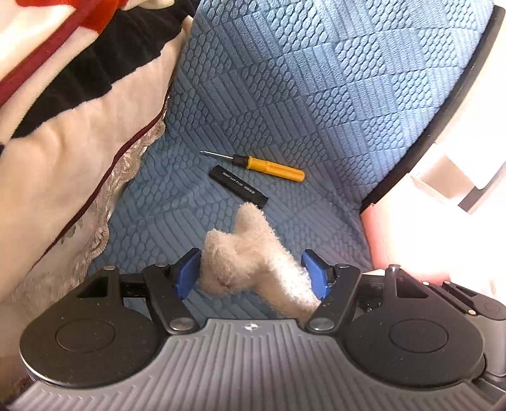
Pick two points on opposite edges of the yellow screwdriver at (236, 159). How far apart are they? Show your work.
True span ≈ 16.2 cm
Edge pixels: (200, 150), (304, 176)
Span in the image = √((304 - 200)² + (176 - 150)²) = 107 px
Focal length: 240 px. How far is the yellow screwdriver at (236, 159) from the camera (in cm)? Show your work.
Depth = focal length · true span / span in the image = 240 · 16.2 / 107 = 36.3 cm
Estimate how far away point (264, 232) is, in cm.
14.6
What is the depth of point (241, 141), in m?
0.336
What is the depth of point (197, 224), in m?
0.257
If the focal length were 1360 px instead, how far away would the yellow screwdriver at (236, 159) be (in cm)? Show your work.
Depth = focal length · true span / span in the image = 1360 · 16.2 / 107 = 205.9 cm
